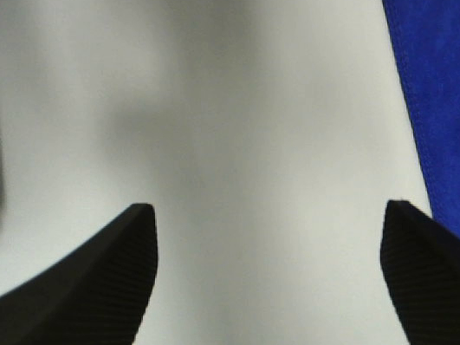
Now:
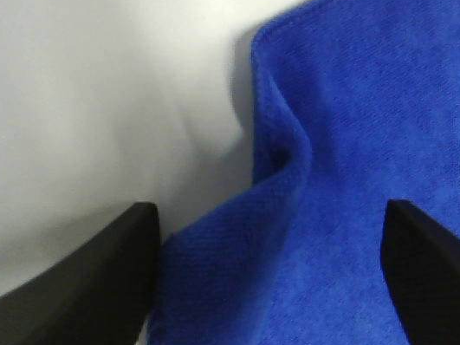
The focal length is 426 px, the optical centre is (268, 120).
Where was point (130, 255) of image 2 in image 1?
on the gripper
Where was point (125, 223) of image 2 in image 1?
on the gripper
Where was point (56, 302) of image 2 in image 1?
on the gripper
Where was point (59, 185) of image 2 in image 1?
out of view
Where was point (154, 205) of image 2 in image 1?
on the gripper
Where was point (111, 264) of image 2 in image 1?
on the gripper
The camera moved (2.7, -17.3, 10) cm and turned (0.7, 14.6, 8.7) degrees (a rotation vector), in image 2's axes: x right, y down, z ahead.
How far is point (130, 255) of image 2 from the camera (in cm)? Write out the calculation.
Same point in image 1: it moves with the camera, so can't triangulate
Estimated depth: about 9.8 cm
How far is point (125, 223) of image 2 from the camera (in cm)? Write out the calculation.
Same point in image 1: it moves with the camera, so can't triangulate
Estimated depth: about 10.2 cm
